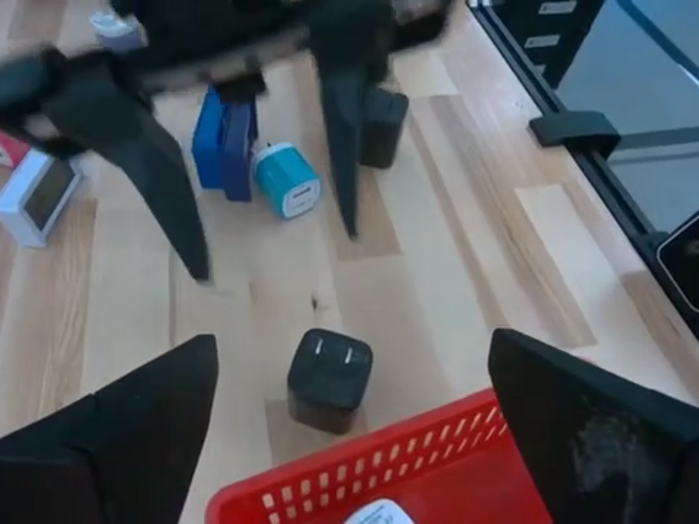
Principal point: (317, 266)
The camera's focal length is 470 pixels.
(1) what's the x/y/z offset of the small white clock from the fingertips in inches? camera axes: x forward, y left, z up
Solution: (6.0, 6.5, 2.5)
